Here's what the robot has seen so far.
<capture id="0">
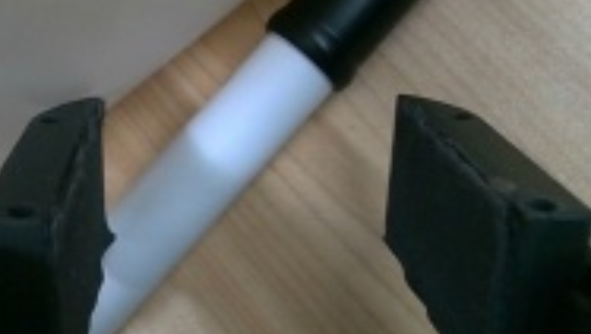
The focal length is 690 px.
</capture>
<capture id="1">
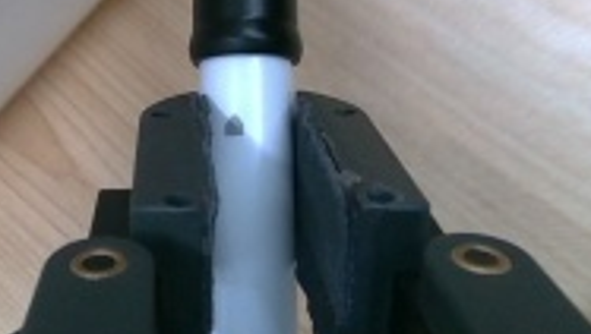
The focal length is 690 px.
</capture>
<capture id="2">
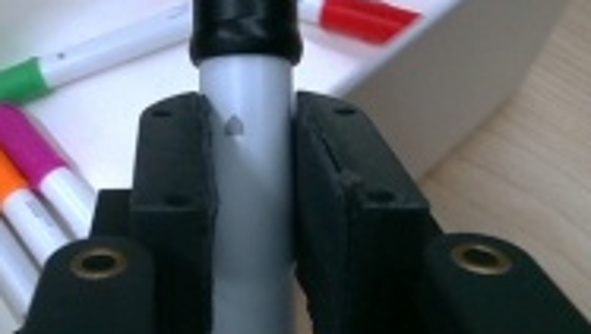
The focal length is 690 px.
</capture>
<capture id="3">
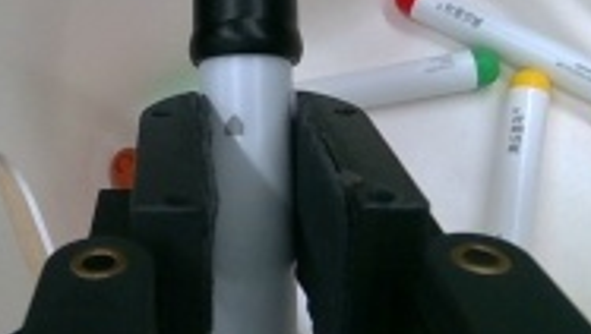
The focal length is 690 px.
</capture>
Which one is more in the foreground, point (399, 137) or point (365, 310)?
point (365, 310)
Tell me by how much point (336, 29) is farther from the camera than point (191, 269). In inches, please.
8.0 in
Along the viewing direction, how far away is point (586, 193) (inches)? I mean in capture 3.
10.3 in
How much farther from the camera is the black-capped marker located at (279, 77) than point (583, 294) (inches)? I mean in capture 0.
1.6 in
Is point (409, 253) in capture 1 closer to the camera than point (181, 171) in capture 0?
yes
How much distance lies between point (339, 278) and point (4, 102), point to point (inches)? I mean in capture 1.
3.6 in
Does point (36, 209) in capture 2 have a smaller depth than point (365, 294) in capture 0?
no
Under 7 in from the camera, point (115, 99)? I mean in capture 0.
yes
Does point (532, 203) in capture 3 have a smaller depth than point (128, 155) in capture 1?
no
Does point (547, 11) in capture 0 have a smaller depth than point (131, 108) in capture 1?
yes
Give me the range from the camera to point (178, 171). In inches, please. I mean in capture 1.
3.2 in
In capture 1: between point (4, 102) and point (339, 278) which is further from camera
point (4, 102)
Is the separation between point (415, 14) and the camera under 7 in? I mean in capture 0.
yes
